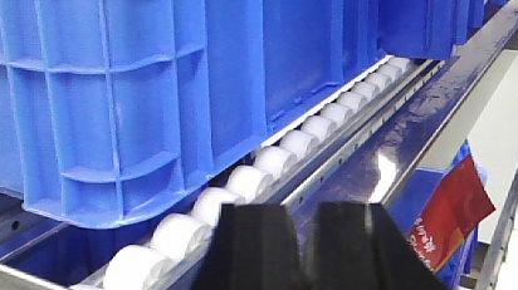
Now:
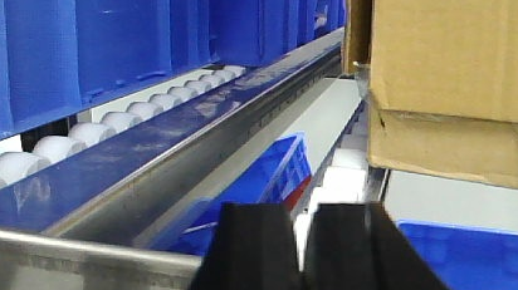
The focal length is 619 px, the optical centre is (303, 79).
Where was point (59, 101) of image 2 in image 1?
[249, 132]
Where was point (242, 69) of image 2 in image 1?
[406, 62]
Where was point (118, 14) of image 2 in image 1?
[298, 37]
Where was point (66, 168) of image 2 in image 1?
hidden
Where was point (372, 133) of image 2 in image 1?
out of view
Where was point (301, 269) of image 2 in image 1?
on the gripper
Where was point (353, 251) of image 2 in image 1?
on the gripper
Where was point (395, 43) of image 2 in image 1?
out of view
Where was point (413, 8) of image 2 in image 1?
out of view
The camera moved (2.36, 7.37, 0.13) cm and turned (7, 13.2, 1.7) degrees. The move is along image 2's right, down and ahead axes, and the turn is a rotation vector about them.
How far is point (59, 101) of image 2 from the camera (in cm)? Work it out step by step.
Same point in image 1: (249, 132)
Lens distortion: small
With the camera's turn undone = (249, 132) rotated by (-7, -13.2, -1.7) degrees = (100, 218)
Disparity in y = 218 − 101 = 117 px
Pixels from centre = 218 − 79 = 139 px
Depth = (focal length × move down − pixels from centre × move ahead) ÷ disparity = (619 × 7.37 − 139 × 0.13) ÷ 117 = (4562.03 − 18.07) ÷ 117 = 4543.96 ÷ 117 = 38.8 cm
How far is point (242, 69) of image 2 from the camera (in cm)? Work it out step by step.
Same point in image 1: (406, 62)
Lens distortion: small
With the camera's turn undone = (406, 62) rotated by (-7, -13.2, -1.7) degrees = (263, 137)
Disparity in y = 137 − 69 = 68 px
Pixels from centre = 137 − 79 = 58 px
Depth = (focal length × move down − pixels from centre × move ahead) ÷ disparity = (619 × 7.37 − 58 × 0.13) ÷ 68 = (4562.03 − 7.54) ÷ 68 = 4554.49 ÷ 68 = 67.0 cm
